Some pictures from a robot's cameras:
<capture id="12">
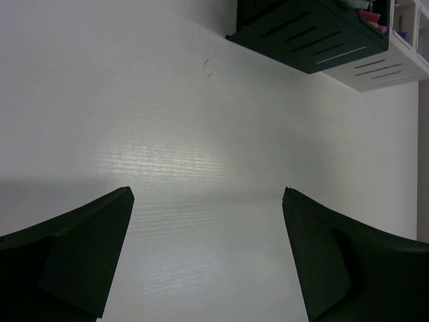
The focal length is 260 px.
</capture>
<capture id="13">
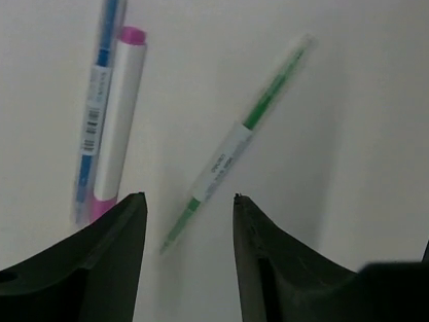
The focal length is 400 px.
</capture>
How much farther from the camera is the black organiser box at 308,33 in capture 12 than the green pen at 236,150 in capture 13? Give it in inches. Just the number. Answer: 4.6
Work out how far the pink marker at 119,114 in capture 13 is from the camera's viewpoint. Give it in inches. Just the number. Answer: 8.2
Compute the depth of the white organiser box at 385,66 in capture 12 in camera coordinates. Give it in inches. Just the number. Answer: 17.5
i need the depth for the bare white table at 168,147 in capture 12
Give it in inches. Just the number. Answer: 12.2
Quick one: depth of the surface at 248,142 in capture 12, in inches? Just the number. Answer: 15.1
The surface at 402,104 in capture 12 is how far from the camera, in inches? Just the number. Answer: 27.9
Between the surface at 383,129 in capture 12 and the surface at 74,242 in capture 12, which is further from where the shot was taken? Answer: surface at 383,129 in capture 12
